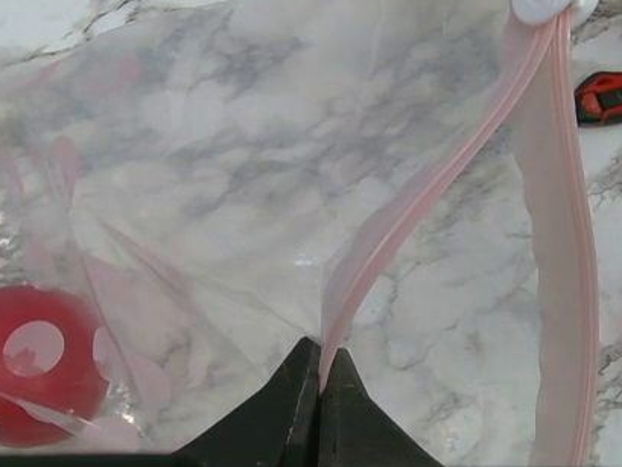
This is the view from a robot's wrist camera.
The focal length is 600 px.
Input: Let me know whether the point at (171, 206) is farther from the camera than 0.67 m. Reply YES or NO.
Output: NO
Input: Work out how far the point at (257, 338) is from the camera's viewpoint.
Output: roughly 0.373 m
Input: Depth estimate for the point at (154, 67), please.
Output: roughly 0.403 m
